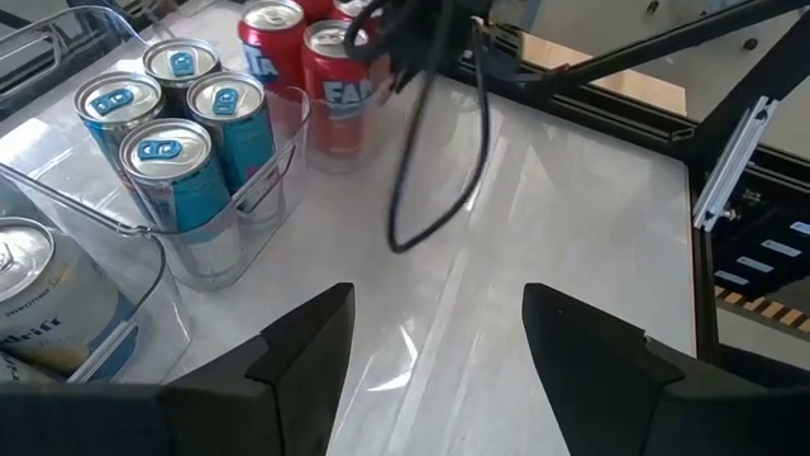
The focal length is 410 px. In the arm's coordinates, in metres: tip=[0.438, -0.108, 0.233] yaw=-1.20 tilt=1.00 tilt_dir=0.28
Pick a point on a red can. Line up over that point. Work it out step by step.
Red can: at (336, 75)
Going straight down, the gripper lands at: (378, 451)
Gap right in the image ≈ -0.057 m
Gap up in the image ≈ 0.258 m
Image right, in the arm's axes = (cos(yaw), sin(yaw)) = (cos(-1.20), sin(-1.20)) = (0.362, -0.932)
Image up, in the arm's axes = (-sin(yaw), cos(yaw)) = (0.932, 0.362)
Move = gap right × image right + gap up × image up = -0.057 × (0.362, -0.932) + 0.258 × (0.932, 0.362) = (0.220, 0.147) m
Target = tip + move = (0.438, -0.108) + (0.220, 0.147) = (0.658, 0.039) m
Length of the move = √(0.220² + 0.147²) = 0.265 m
Lined up before moving (within 0.02 m)? 0.265 ≥ 0.02, so no
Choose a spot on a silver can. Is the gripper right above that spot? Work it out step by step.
Silver can: at (167, 156)
Going straight down, the gripper lands at: (378, 451)
Gap right in the image ≈ -0.136 m
Gap up in the image ≈ 0.119 m
Image right, in the arm's axes = (cos(yaw), sin(yaw)) = (cos(-1.20), sin(-1.20)) = (0.362, -0.932)
Image up, in the arm's axes = (-sin(yaw), cos(yaw)) = (0.932, 0.362)
Move = gap right × image right + gap up × image up = -0.136 × (0.362, -0.932) + 0.119 × (0.932, 0.362) = (0.062, 0.170) m
Target = tip + move = (0.438, -0.108) + (0.062, 0.170) = (0.500, 0.062) m
Length of the move = √(0.062² + 0.170²) = 0.181 m
Lined up (within 0.02 m)? 0.181 ≥ 0.02, so no
